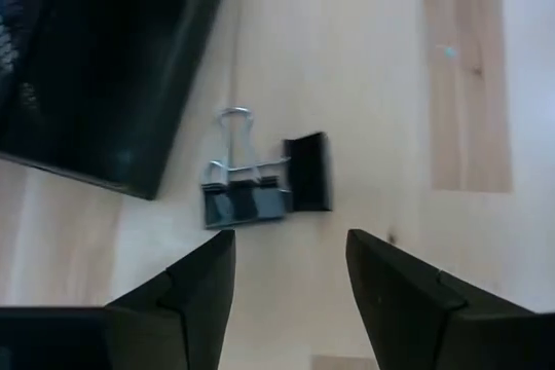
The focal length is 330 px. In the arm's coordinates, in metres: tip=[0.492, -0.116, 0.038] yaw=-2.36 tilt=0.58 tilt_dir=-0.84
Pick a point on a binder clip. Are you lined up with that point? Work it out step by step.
Binder clip: pixel (251, 200)
Where the gripper would land: (284, 251)
Gap right in the image ~ -0.014 m
Gap up in the image ~ 0.021 m
Image right, in the arm's axes = (cos(yaw), sin(yaw)) = (cos(-2.36), sin(-2.36)) = (-0.710, -0.704)
Image up, in the arm's axes = (-sin(yaw), cos(yaw)) = (0.704, -0.710)
Move = gap right * image right + gap up * image up = -0.014 * (-0.710, -0.704) + 0.021 * (0.704, -0.710) = (0.025, -0.005) m
Goal = tip + move = (0.492, -0.116) + (0.025, -0.005) = (0.517, -0.121) m
Distance to move = sqrt(0.025**2 + (-0.005)**2) = 0.025 m
Lined up (within 0.02 m)? 0.025 >= 0.02, so no
